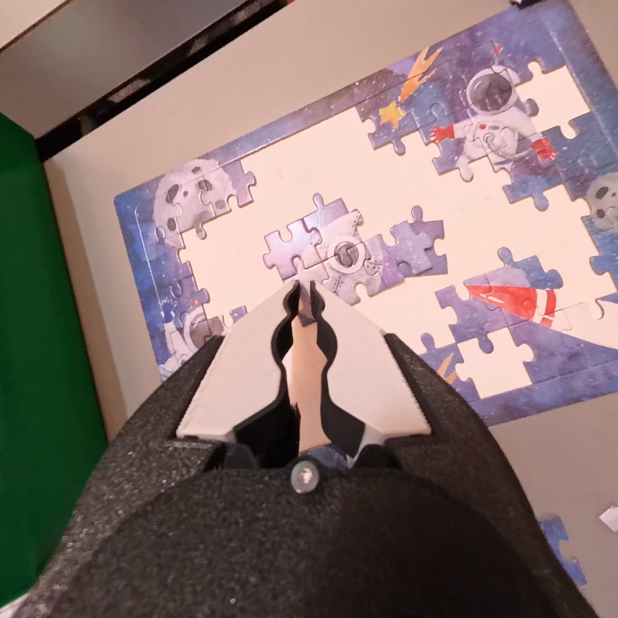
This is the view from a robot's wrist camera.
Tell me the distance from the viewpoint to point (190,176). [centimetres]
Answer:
18 cm.
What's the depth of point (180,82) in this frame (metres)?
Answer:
0.18 m.
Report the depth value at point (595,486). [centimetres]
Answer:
13 cm.
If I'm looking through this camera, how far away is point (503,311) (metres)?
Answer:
0.14 m.
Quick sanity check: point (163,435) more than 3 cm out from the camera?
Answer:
Yep.
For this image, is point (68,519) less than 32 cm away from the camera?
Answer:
Yep.
